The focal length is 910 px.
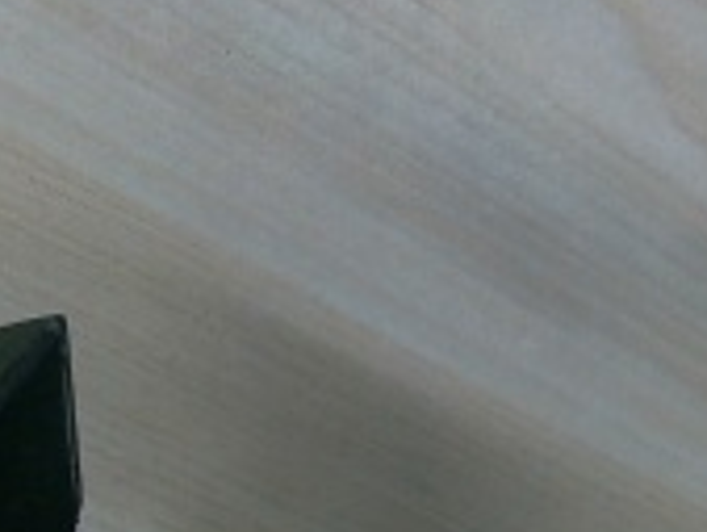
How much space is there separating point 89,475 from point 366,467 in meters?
0.040

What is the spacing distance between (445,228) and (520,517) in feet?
0.152

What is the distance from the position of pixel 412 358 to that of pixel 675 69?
64 millimetres

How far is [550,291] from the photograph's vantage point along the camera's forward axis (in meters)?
0.143

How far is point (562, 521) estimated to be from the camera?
141mm

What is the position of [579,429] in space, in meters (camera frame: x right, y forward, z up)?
(0.036, 0.143, -0.026)

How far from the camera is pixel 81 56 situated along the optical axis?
5.20 inches

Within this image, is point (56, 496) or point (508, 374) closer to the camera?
point (56, 496)

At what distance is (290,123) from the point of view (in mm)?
137

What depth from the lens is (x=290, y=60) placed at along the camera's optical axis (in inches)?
5.42

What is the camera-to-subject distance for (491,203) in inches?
5.60

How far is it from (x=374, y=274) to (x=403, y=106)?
26 millimetres

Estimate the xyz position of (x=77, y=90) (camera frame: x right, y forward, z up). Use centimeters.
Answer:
(-4.0, 13.2, 2.5)

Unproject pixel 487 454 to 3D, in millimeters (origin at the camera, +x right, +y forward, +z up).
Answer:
(21, 140, -29)

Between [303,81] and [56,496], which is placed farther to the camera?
[303,81]

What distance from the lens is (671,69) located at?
0.149m

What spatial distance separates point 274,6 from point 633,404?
83mm

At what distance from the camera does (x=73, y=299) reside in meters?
0.130

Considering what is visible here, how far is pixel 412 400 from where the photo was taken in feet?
0.453

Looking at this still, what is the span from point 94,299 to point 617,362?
0.266 ft
